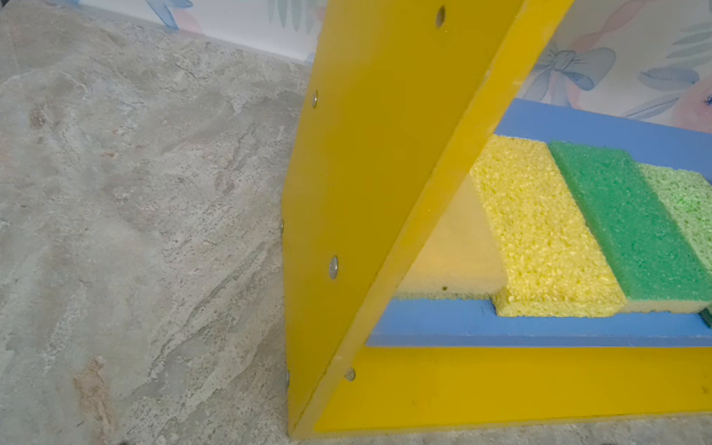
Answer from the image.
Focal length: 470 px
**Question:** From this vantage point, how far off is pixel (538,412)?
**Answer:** 37.2 centimetres

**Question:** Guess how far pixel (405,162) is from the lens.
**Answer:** 16.6 centimetres

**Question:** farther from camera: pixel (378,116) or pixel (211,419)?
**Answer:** pixel (211,419)

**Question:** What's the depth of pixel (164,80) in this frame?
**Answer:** 49.4 centimetres

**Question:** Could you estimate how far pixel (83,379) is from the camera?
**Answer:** 31.0 centimetres

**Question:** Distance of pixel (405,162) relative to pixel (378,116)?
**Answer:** 4.0 centimetres

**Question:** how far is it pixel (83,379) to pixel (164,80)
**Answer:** 29.8 centimetres

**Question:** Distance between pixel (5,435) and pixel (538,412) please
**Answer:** 35.6 centimetres

